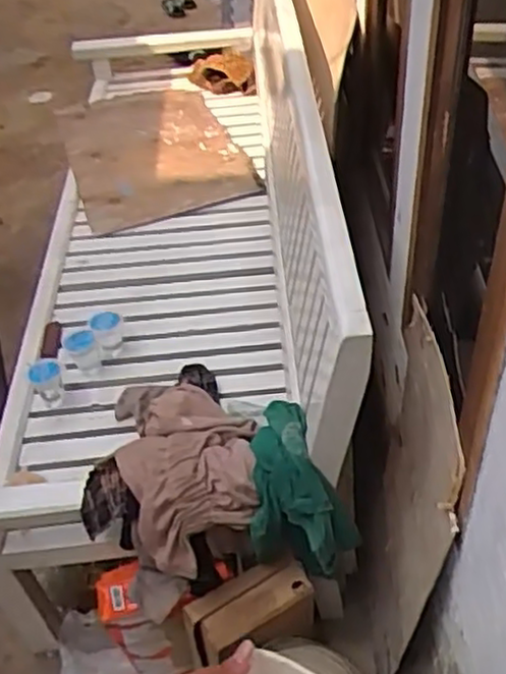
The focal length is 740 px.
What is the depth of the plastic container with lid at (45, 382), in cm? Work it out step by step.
Endpoints: (47, 358), (47, 406)
Real span ≈ 9.7 cm
Apparent span = 406 − 358 = 48 px
Depth = focal length × real span / apparent span = 740 × 9.7 / 48 = 149.5 cm
